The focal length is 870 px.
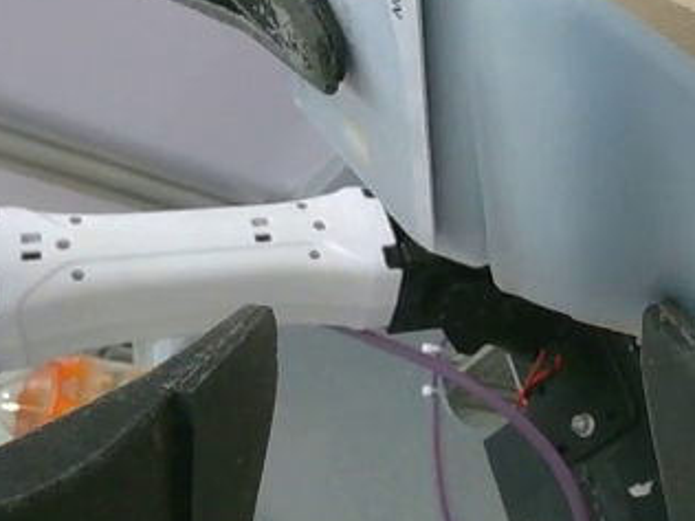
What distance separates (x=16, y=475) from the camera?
0.269 feet

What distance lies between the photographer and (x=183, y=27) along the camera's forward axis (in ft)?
2.244

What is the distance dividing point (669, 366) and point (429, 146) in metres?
0.050

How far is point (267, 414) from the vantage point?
0.465 ft

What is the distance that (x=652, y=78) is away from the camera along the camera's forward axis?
0.305ft

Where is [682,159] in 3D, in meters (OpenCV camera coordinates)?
(0.041, -0.012, 0.101)

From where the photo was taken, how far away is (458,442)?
23.14 inches

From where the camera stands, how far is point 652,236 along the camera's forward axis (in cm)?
11.8

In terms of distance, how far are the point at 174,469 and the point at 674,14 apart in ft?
0.240

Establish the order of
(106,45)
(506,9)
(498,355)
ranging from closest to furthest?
(506,9)
(498,355)
(106,45)

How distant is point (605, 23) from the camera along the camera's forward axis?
0.090m

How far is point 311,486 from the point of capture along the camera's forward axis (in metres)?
0.711

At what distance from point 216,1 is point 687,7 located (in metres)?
0.110

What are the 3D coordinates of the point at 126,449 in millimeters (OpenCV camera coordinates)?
(-22, 19, 90)

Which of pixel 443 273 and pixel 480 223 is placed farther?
pixel 443 273

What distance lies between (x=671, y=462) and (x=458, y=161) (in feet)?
0.185

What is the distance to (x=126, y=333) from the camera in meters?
0.431

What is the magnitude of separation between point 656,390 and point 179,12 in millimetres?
604

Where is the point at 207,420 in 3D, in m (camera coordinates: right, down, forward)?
(-0.017, 0.020, 0.111)

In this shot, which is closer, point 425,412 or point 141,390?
point 141,390

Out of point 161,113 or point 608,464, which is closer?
point 608,464

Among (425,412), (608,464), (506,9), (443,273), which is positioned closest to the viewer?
(506,9)

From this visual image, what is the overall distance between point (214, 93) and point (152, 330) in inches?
13.85
